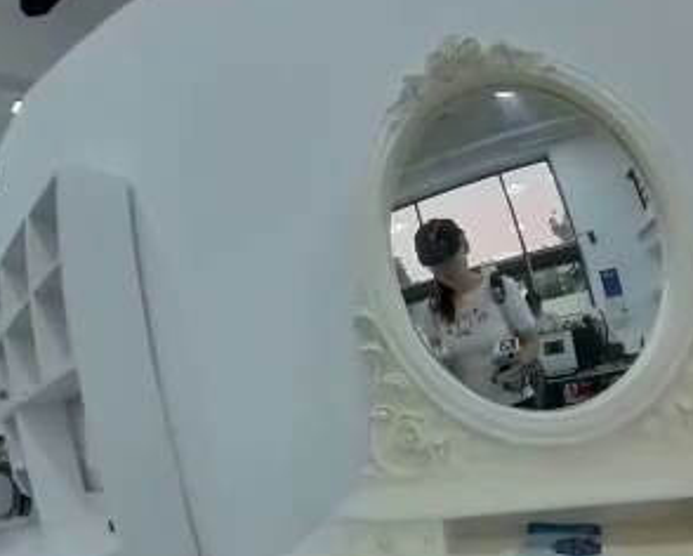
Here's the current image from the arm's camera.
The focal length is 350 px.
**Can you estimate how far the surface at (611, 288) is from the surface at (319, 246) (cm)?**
About 53.9 centimetres.

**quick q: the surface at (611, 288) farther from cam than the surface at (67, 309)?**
No.

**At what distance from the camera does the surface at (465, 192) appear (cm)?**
About 66.4 centimetres.

